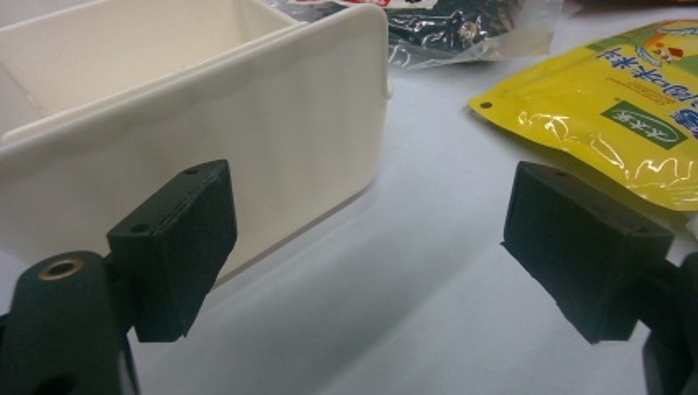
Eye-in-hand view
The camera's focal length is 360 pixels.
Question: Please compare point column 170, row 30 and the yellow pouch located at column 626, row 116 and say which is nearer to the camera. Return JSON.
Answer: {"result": "yellow pouch located at column 626, row 116"}

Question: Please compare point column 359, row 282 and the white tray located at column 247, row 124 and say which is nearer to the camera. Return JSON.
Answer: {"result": "white tray located at column 247, row 124"}

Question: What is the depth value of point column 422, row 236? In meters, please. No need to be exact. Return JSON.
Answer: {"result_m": 0.16}

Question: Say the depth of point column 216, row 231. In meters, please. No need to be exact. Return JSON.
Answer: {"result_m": 0.09}

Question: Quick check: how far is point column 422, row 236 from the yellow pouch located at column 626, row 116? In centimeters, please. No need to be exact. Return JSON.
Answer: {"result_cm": 12}

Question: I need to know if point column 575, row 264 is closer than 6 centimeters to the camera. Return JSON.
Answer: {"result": false}

